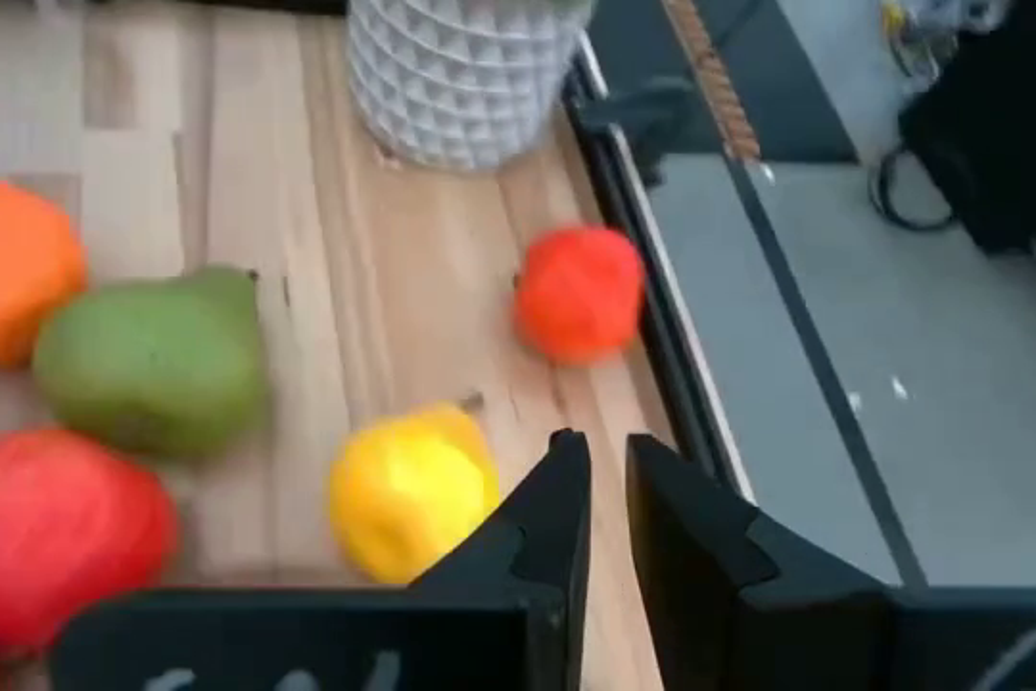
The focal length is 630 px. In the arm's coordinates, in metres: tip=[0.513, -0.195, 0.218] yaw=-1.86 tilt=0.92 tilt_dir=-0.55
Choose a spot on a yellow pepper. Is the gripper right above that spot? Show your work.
Yellow pepper: at (413, 473)
Spot straight below the gripper: (429, 607)
Error right in the picture ≈ -0.020 m
Error up in the picture ≈ 0.042 m
Picture right, in the arm's axes = (cos(yaw), sin(yaw)) = (cos(-1.86), sin(-1.86)) = (-0.285, -0.958)
Picture up, in the arm's axes = (-sin(yaw), cos(yaw)) = (0.958, -0.285)
Move = error right · picture right + error up · picture up = -0.020 · (-0.285, -0.958) + 0.042 · (0.958, -0.285) = (0.046, 0.007) m
Target = tip + move = (0.513, -0.195) + (0.046, 0.007) = (0.559, -0.188) m
Distance to move = √(0.046² + 0.007²) = 0.047 m
Lined up (within 0.02 m)? 0.047 ≥ 0.02, so no
